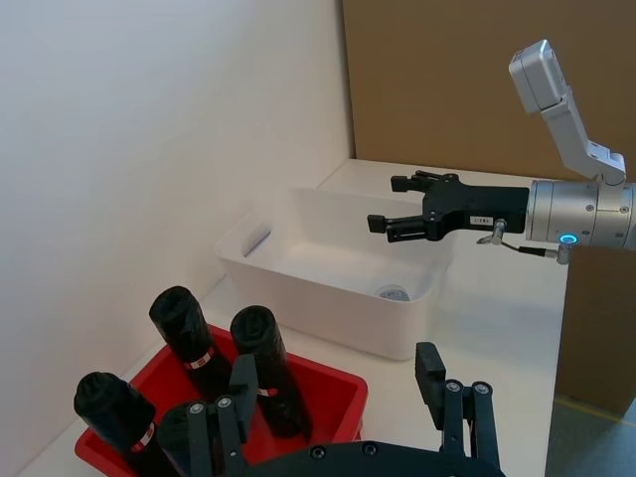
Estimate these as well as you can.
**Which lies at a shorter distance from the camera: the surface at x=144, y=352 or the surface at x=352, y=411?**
the surface at x=352, y=411

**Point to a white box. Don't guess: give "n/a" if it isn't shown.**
x=328, y=309

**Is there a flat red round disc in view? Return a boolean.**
false

